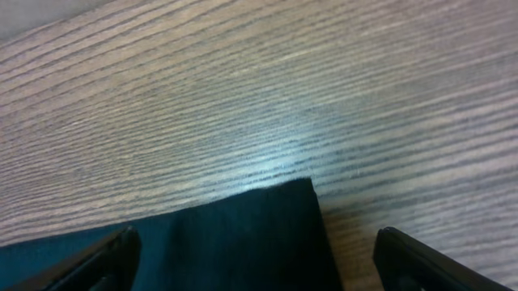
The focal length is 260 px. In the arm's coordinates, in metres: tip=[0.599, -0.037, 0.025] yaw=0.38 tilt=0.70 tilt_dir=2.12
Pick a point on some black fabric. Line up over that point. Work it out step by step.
Black fabric: pixel (244, 242)
Where the gripper would land: (264, 235)
Offset right in the picture ~ -0.009 m
Offset up in the picture ~ -0.004 m
Picture right, in the arm's axes = (cos(yaw), sin(yaw)) = (cos(0.38), sin(0.38)) = (0.929, 0.371)
Picture up, in the arm's axes = (-sin(yaw), cos(yaw)) = (-0.371, 0.929)
Move = offset right * picture right + offset up * picture up = -0.009 * (0.929, 0.371) + (-0.004) * (-0.371, 0.929) = (-0.007, -0.007) m
Target = tip + move = (0.599, -0.037) + (-0.007, -0.007) = (0.592, -0.044) m
Length of the move = sqrt((-0.007)**2 + (-0.007)**2) = 0.010 m
Lined up to begin with (within 0.02 m)? 0.010 < 0.02, so yes
